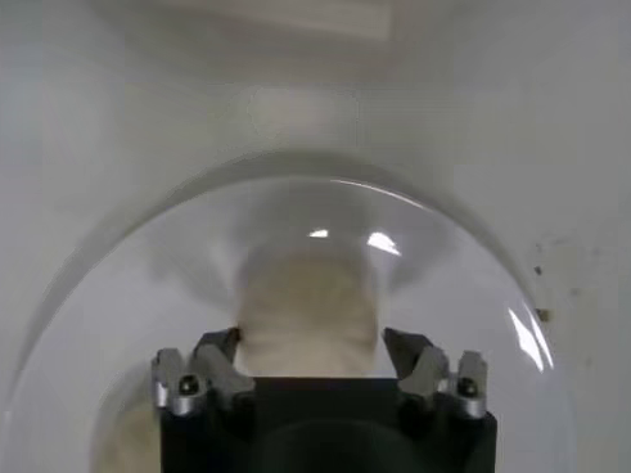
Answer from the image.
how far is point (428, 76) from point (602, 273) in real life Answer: roughly 178 millimeters
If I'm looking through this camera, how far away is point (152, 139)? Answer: roughly 249 millimeters
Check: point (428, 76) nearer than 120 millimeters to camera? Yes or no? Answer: no
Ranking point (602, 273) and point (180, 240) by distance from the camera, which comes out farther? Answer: point (602, 273)
